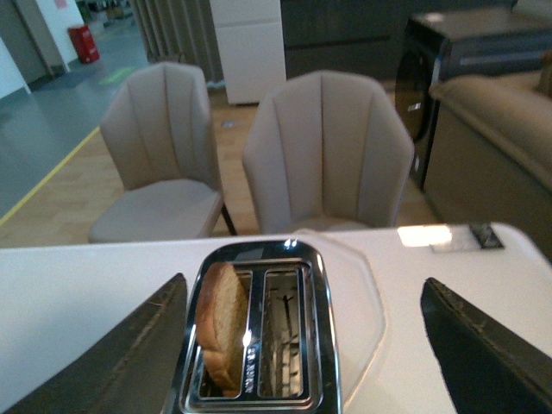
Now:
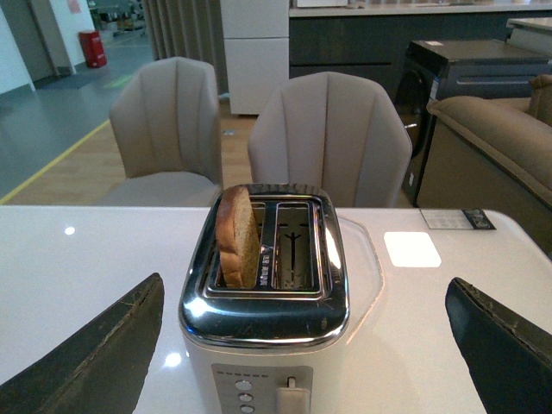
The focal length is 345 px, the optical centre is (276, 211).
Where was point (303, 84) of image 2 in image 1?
[295, 87]
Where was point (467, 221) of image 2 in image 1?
[475, 239]
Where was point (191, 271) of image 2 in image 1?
[173, 374]
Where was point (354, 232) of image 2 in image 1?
[355, 261]
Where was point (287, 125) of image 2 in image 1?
[282, 133]
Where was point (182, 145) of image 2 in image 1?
[178, 153]
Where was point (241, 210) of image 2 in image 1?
[224, 294]
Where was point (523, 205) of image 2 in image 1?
[534, 198]
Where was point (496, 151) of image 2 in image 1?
[504, 140]
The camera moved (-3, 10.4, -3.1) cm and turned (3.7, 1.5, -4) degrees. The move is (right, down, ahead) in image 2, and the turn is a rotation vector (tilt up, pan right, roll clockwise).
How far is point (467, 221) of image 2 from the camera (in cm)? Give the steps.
In image 1: (475, 239)
Lens distortion: small
Corrected for the turn = (475, 239) rotated by (-3.7, -1.5, 4) degrees = (462, 274)
Shift in y = 274 - 221 = 53 px
Pixels from centre = 274 - 211 = 63 px
Depth = (focal length × move down - pixels from centre × move ahead) / shift = (345 × 10.4 - 63 × (-3.1)) / 53 = (3588 - (-195.3)) / 53 = 3783.3 / 53 = 71.4 cm
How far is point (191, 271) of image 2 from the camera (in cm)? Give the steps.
In image 1: (173, 374)
Lens distortion: small
Corrected for the turn = (173, 374) rotated by (-3.7, -1.5, 4) degrees = (147, 395)
Shift in y = 395 - 271 = 124 px
Pixels from centre = 395 - 211 = 184 px
Depth = (focal length × move down - pixels from centre × move ahead) / shift = (345 × 10.4 - 184 × (-3.1)) / 124 = (3588 - (-570.4)) / 124 = 4158.4 / 124 = 33.5 cm
